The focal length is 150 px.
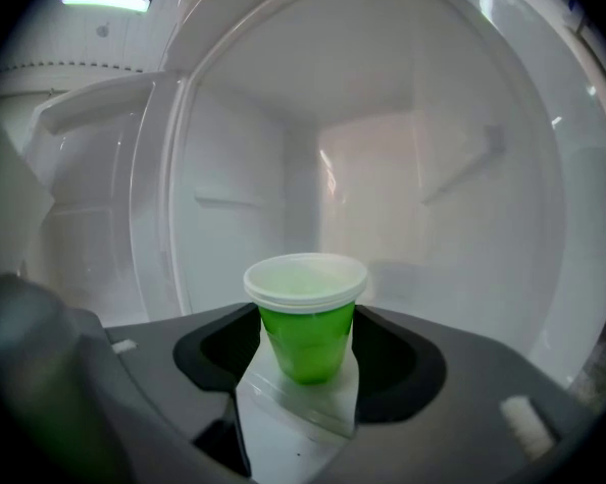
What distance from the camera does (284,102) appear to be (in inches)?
6.47

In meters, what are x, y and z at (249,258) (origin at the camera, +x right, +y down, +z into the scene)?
(-0.073, 0.023, 0.204)

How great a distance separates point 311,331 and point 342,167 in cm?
18.5

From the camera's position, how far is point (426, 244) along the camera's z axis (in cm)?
13.8

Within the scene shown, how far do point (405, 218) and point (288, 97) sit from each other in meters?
0.213

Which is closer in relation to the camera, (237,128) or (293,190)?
(237,128)

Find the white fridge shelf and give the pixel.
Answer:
(290, 433)

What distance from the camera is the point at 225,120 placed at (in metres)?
0.149

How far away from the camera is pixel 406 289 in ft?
0.506

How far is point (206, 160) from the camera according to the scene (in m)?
0.143

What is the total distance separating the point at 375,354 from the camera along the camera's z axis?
6.3 cm

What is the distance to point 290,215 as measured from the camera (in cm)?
23.5

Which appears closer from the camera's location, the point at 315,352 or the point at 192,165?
the point at 315,352

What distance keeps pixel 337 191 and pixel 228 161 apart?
143mm

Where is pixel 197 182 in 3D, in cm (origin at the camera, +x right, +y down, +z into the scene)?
(-11.4, -6.2, 14.0)

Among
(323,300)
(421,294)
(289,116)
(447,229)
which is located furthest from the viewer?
(289,116)

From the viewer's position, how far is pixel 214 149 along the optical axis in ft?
0.485

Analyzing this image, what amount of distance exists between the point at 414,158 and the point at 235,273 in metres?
0.253
